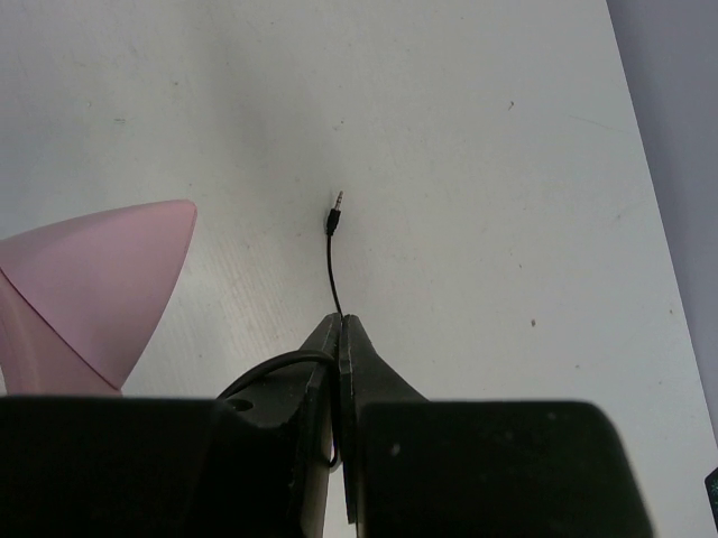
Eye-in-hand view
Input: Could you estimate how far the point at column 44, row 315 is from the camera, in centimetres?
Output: approx. 10.0 cm
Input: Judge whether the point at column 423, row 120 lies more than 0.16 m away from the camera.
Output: yes
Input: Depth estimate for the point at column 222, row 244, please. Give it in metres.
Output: approx. 0.307 m
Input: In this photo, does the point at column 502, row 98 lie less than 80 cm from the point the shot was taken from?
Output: yes
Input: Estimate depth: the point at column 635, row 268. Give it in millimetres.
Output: approx. 470 mm
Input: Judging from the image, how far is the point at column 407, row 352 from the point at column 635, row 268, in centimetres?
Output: approx. 28.9 cm
